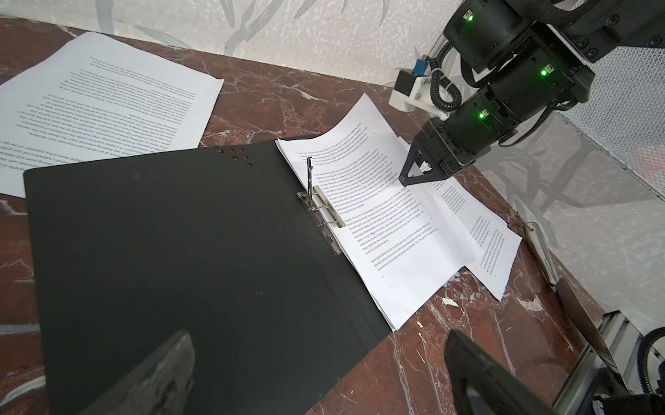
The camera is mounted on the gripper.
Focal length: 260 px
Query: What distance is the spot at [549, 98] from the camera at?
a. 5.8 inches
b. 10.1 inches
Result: b. 10.1 inches
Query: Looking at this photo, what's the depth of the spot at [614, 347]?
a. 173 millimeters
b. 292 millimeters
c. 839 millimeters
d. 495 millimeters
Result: d. 495 millimeters
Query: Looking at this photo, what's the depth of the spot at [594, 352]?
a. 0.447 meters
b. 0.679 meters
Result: a. 0.447 meters
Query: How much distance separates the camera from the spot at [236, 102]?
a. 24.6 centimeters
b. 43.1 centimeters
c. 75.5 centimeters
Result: b. 43.1 centimeters
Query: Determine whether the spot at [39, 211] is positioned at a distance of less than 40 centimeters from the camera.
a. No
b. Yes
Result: b. Yes
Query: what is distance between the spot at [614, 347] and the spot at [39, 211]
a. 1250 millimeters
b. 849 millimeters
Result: b. 849 millimeters
